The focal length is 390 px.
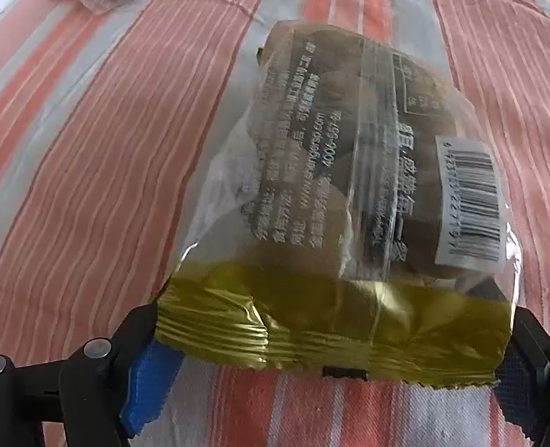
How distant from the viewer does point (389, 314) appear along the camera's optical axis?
0.239 feet

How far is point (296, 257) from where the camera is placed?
0.07 metres

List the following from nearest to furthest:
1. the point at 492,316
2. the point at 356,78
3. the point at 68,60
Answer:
the point at 492,316, the point at 356,78, the point at 68,60

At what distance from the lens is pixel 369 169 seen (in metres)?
0.08

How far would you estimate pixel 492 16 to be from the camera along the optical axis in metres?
0.19

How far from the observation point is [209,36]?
0.20m

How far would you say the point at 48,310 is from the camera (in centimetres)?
13.0

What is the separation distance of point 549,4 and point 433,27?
0.373 feet

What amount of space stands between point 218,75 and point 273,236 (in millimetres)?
132

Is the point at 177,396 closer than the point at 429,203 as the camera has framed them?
No

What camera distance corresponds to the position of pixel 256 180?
8.5 cm

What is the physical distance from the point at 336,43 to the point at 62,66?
0.19 m

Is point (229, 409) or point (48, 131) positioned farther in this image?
point (48, 131)

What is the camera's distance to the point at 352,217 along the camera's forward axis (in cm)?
7.7

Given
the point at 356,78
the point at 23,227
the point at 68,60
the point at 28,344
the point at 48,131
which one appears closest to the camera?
the point at 356,78

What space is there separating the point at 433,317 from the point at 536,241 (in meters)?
0.08

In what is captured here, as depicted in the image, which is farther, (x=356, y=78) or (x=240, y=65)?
(x=240, y=65)

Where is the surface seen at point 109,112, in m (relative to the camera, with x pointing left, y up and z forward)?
(0.084, 0.052, 0.180)

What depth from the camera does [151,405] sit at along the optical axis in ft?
0.27

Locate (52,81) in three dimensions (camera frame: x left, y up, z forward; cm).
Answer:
(14.1, 8.0, 20.4)

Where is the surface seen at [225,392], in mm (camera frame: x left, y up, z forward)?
(16, -51, 112)

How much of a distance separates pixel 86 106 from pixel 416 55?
175 millimetres
